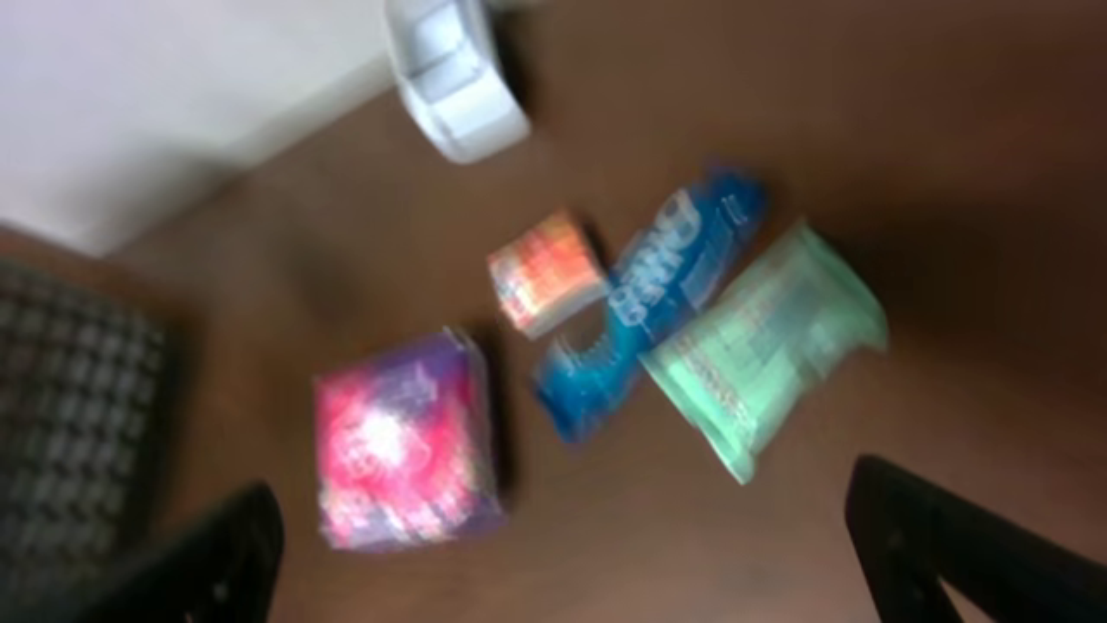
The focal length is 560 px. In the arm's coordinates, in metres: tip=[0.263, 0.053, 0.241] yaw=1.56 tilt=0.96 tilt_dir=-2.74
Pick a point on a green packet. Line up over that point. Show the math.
Green packet: pixel (798, 312)
Spot straight below the gripper: (784, 546)
Offset right in the image ≈ 0.030 m
Offset up in the image ≈ 0.114 m
Image right, in the arm's axes = (cos(yaw), sin(yaw)) = (cos(1.56), sin(1.56)) = (0.011, 1.000)
Image up, in the arm's axes = (-sin(yaw), cos(yaw)) = (-1.000, 0.011)
Move = offset right * image right + offset up * image up = 0.030 * (0.011, 1.000) + 0.114 * (-1.000, 0.011) = (-0.114, 0.031) m
Goal = tip + move = (0.263, 0.053) + (-0.114, 0.031) = (0.149, 0.084) m
Distance to move = sqrt((-0.114)^2 + 0.031^2) = 0.118 m
Lined up already (within 0.02 m)? 0.118 >= 0.02, so no
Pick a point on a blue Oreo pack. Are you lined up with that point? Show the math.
Blue Oreo pack: pixel (678, 258)
Spot straight below the gripper: (784, 546)
Offset right in the image ≈ -0.032 m
Offset up in the image ≈ 0.164 m
Image right, in the arm's axes = (cos(yaw), sin(yaw)) = (cos(1.56), sin(1.56)) = (0.011, 1.000)
Image up, in the arm's axes = (-sin(yaw), cos(yaw)) = (-1.000, 0.011)
Move = offset right * image right + offset up * image up = -0.032 * (0.011, 1.000) + 0.164 * (-1.000, 0.011) = (-0.164, -0.030) m
Goal = tip + move = (0.263, 0.053) + (-0.164, -0.030) = (0.099, 0.023) m
Distance to move = sqrt((-0.164)^2 + (-0.030)^2) = 0.167 m
Lined up (within 0.02 m)? 0.167 >= 0.02, so no
